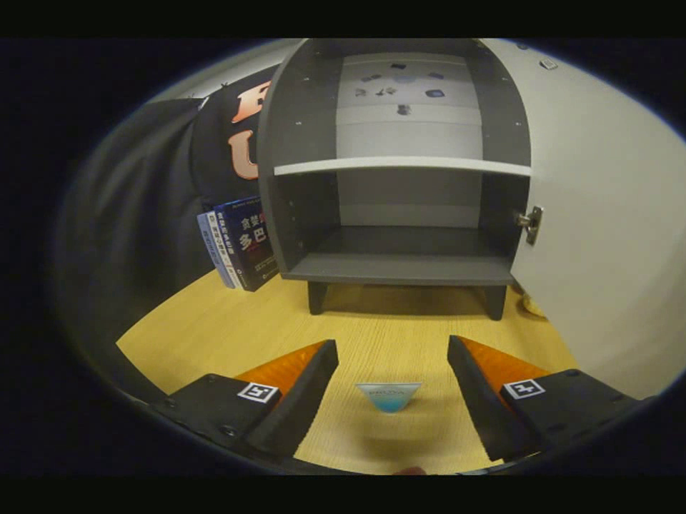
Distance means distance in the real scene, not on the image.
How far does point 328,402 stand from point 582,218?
1.284ft

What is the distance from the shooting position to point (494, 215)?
421 mm

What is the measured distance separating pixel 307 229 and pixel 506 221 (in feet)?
1.27

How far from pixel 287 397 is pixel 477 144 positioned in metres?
0.67

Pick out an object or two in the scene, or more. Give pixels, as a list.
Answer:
- wooden counter (216, 328)
- grey cabinet (398, 179)

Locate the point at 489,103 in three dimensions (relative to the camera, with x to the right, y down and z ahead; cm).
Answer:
(30.0, -41.8, 34.1)

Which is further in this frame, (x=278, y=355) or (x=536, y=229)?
(x=278, y=355)

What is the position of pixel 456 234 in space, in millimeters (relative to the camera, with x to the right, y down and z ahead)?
(264, -64, 503)

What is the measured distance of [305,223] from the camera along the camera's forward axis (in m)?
0.45

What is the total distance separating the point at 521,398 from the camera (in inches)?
2.03

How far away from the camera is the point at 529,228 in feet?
0.81

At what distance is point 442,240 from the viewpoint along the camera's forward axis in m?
0.47

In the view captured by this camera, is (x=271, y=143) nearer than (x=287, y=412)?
No

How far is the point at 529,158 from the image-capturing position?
0.23 metres

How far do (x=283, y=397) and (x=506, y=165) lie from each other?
0.37m

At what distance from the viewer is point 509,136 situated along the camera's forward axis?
11.32 inches

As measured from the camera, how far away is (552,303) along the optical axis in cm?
18.9

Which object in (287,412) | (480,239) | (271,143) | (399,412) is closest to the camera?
(287,412)
